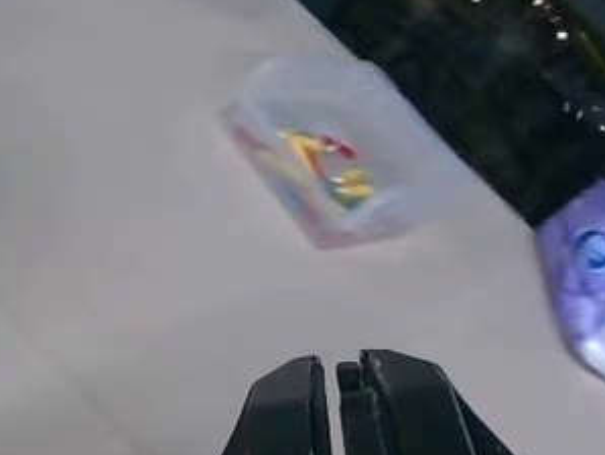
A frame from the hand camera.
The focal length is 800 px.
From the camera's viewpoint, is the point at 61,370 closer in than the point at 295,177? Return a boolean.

true

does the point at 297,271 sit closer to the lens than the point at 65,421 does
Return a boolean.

false

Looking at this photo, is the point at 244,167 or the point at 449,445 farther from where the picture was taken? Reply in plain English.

Farther: the point at 244,167

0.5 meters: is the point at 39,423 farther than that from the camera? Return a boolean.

false

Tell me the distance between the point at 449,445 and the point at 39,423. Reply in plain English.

~0.182 meters

